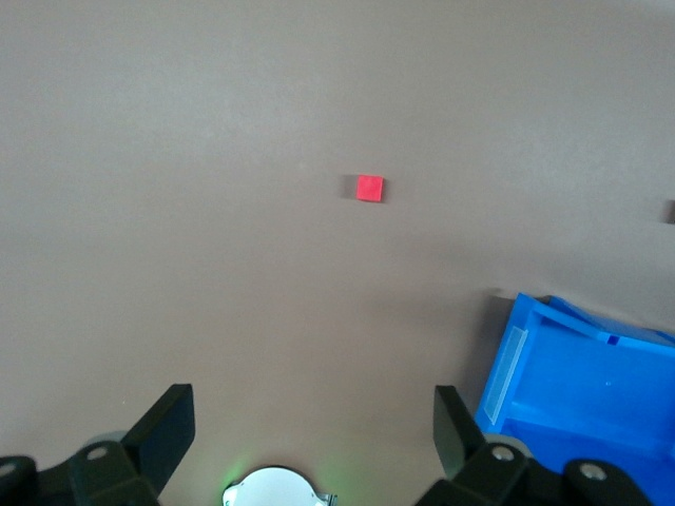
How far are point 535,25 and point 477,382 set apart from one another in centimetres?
54.2

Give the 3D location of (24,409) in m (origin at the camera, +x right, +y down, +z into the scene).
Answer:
(-0.551, 0.266, 0.708)

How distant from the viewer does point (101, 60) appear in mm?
591

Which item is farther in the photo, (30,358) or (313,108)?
(30,358)

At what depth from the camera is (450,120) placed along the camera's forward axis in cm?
59.4

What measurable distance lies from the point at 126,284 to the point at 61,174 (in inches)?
7.61

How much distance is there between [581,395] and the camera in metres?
0.671

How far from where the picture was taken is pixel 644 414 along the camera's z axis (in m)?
0.674

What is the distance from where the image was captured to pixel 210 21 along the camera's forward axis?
576mm

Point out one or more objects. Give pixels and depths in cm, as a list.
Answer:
- bin (527, 348): 58.6 cm
- red cube (370, 189): 59.8 cm

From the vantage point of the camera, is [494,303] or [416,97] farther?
[494,303]

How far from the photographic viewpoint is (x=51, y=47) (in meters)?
0.589

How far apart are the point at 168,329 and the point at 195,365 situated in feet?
0.247

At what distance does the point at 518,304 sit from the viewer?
609mm

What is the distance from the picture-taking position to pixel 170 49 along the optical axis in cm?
58.5

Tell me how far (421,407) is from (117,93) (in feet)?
2.244

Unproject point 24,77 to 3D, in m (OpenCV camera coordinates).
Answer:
(-0.466, -0.266, 0.598)
